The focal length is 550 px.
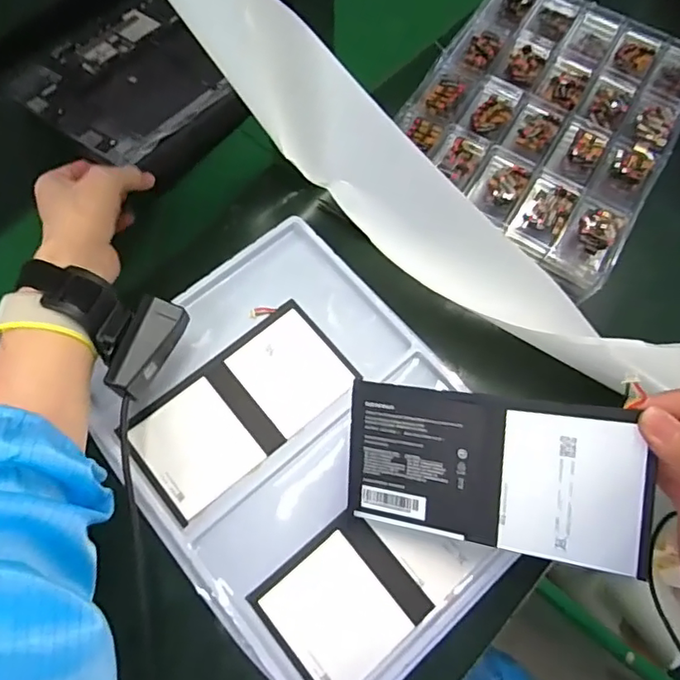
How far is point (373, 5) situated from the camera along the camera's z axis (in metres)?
0.600

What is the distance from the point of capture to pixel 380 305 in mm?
465

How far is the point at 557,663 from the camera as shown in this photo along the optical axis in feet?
2.963

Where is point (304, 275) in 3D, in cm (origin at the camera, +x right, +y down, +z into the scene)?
(-3.0, -5.5, 47.7)

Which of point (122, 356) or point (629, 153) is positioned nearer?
point (122, 356)

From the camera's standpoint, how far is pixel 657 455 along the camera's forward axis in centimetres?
28.2

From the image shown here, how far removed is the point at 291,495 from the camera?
0.410 metres

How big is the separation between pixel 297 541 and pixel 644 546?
0.729 ft

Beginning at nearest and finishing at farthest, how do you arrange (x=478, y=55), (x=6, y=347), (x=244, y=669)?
(x=6, y=347)
(x=244, y=669)
(x=478, y=55)

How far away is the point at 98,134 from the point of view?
47.3cm

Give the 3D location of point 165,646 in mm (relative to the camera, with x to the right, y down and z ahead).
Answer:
(-119, 209, 377)

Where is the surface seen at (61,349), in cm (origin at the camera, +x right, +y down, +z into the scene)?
(-17.2, 0.6, 34.2)

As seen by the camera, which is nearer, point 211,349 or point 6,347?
point 6,347

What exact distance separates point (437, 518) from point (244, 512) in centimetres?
14.6

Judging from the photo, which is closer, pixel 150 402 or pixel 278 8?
pixel 278 8

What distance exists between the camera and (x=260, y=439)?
42.7 cm

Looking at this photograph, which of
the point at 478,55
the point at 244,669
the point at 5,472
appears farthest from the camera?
the point at 478,55

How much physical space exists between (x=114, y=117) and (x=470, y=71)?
0.315m

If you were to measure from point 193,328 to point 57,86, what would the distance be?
0.265m

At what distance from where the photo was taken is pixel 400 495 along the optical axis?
0.350 metres

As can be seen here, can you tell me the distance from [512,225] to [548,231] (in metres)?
0.027

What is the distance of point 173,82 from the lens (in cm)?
50.8

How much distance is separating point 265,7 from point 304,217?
217 mm
